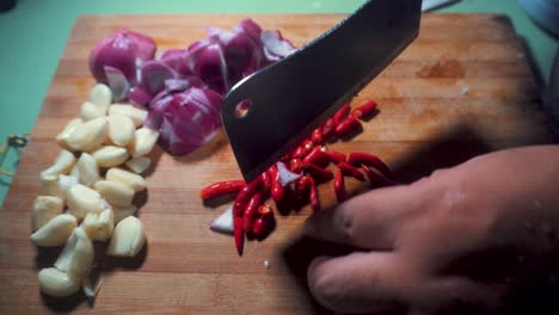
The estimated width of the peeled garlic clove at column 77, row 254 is 2 cm.
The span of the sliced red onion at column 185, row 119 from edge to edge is 4 cm.
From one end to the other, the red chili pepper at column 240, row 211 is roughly 5 cm.
